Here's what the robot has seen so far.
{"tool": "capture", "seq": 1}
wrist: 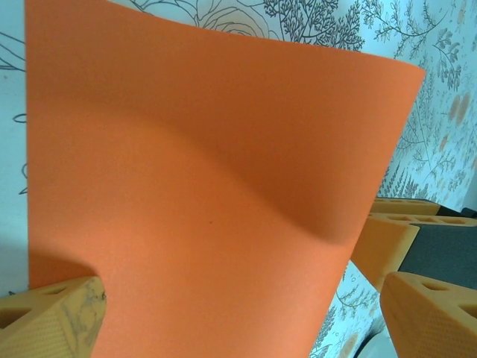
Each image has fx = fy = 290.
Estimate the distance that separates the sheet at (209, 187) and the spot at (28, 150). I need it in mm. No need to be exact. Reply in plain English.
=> The distance from the sheet at (209, 187) to the spot at (28, 150) is 57 mm.
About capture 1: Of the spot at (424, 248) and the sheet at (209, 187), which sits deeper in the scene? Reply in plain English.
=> Of the spot at (424, 248) and the sheet at (209, 187), the more distant from the viewpoint is the spot at (424, 248).
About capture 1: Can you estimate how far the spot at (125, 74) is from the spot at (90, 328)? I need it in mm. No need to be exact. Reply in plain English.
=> distance from the spot at (90, 328) to the spot at (125, 74) is roughly 76 mm
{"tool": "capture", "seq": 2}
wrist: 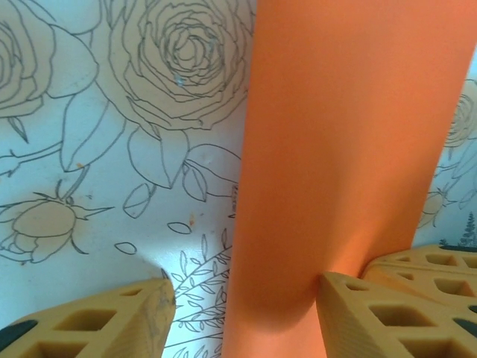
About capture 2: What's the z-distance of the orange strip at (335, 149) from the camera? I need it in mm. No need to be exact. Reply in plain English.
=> The camera's distance to the orange strip at (335, 149) comes out to 88 mm.
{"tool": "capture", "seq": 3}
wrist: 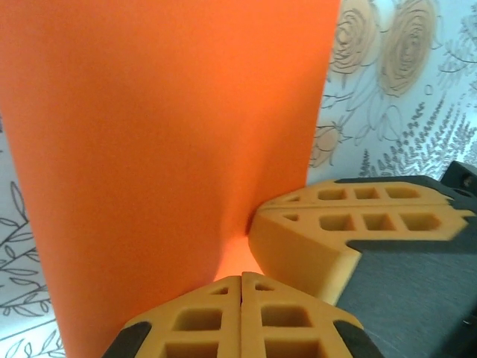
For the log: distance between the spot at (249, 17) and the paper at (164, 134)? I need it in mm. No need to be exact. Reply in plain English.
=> Going straight from the spot at (249, 17) to the paper at (164, 134) covers 36 mm.
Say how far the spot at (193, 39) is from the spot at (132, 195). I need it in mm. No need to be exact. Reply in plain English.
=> Going straight from the spot at (193, 39) to the spot at (132, 195) covers 39 mm.
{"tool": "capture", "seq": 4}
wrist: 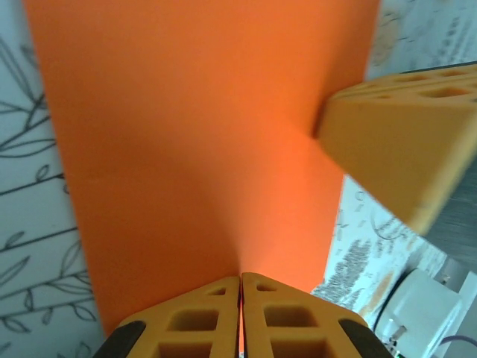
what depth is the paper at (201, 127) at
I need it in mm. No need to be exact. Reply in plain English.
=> The image puts the paper at (201, 127) at a depth of 63 mm.
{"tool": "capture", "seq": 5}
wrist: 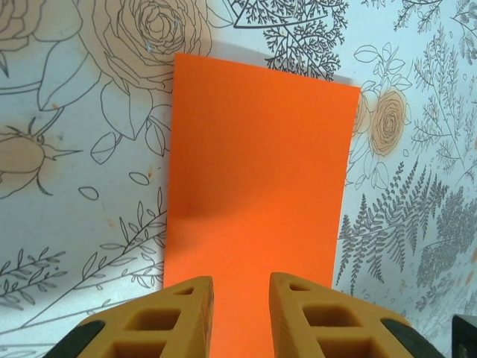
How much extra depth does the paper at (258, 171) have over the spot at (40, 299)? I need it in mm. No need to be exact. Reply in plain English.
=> Subtracting the depth of the spot at (40, 299) from that of the paper at (258, 171) gives 33 mm.
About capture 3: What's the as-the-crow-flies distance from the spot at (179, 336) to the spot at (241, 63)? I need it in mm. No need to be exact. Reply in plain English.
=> Measured in 3D, the distance from the spot at (179, 336) to the spot at (241, 63) is 66 mm.
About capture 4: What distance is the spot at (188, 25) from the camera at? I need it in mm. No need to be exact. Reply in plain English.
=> The z-distance from the camera to the spot at (188, 25) is 53 mm.
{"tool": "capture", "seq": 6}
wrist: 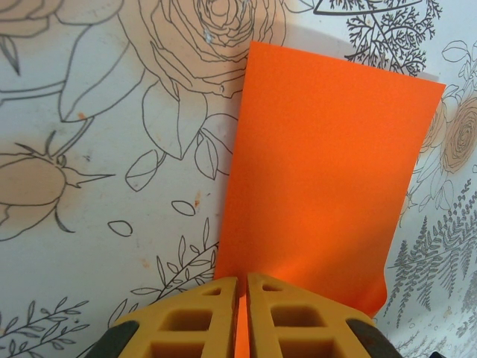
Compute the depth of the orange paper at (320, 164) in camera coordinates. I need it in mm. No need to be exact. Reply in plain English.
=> The camera sees the orange paper at (320, 164) at a depth of 95 mm.
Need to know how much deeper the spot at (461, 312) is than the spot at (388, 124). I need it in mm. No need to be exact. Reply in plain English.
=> The depth offset of the spot at (461, 312) relative to the spot at (388, 124) is 142 mm.
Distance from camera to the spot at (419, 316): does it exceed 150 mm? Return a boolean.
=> True
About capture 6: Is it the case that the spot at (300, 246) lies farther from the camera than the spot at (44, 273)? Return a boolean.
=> True
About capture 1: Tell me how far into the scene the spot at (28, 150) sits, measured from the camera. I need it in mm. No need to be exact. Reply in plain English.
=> Looking through the camera, the spot at (28, 150) is about 71 mm away.
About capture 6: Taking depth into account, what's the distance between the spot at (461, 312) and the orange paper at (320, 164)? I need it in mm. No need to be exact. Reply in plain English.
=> The real-world distance between the spot at (461, 312) and the orange paper at (320, 164) is approximately 257 mm.
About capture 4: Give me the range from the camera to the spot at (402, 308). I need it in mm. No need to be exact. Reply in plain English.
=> The camera is separated from the spot at (402, 308) by 272 mm.
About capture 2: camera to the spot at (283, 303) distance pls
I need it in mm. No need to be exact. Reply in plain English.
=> The z-distance from the camera to the spot at (283, 303) is 102 mm.
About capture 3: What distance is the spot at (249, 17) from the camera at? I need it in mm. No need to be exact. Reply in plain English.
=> Measured from the camera, the spot at (249, 17) is 73 mm away.
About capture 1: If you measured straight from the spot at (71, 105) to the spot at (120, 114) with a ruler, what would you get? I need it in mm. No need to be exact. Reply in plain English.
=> The 3D distance between the spot at (71, 105) and the spot at (120, 114) comes to 12 mm.
